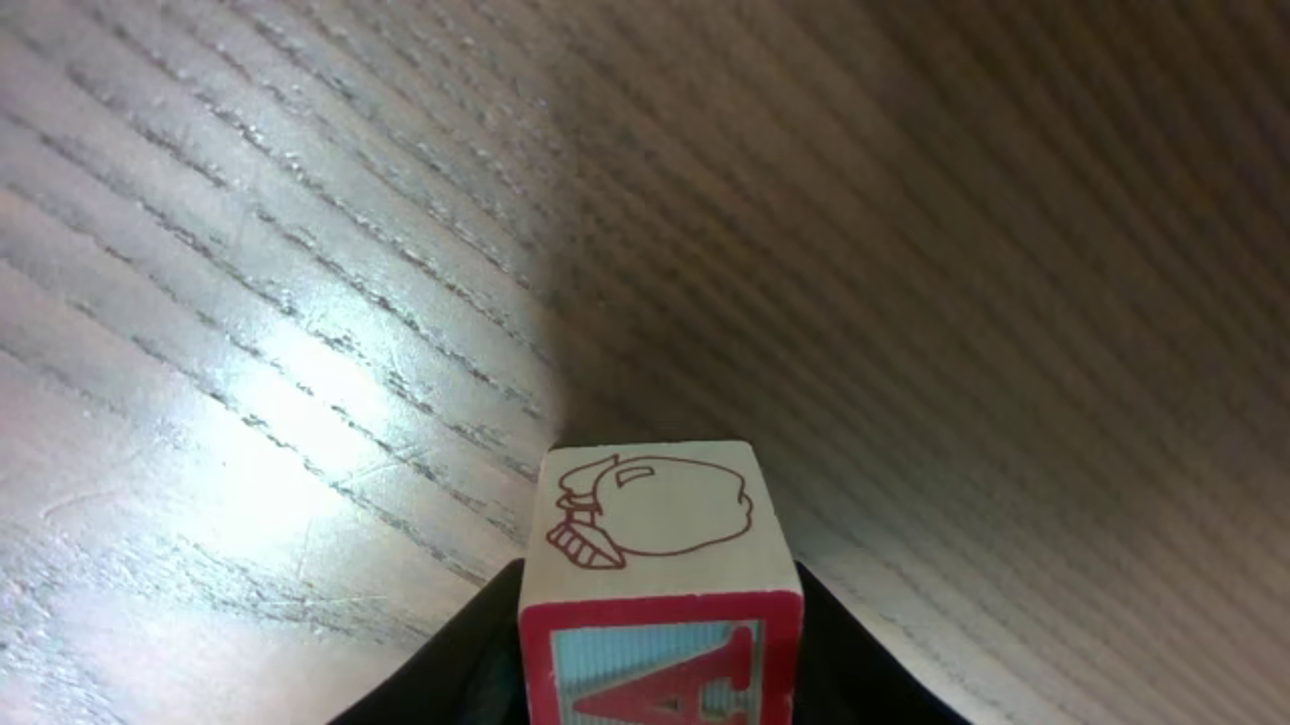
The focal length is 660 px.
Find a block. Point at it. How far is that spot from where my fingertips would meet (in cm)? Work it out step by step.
Where the fingertips would meet: pixel (642, 594), depth ~ 9.5 cm
Block: pixel (660, 593), depth ~ 6.8 cm
Ahead = object depth - fingertip depth = 6.8 - 9.5 = -2.7 cm
Right of the fingertips ~ 0.2 cm
Down from the fingertips ~ -1.0 cm
Distance = sqrt(ahead**2 + right**2 + down**2) = sqrt((-2.7)**2 + 0.2**2 + (-1.0)**2) = 2.9 cm
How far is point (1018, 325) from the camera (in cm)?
9.0
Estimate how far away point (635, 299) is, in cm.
8.5
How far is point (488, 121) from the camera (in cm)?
7.5
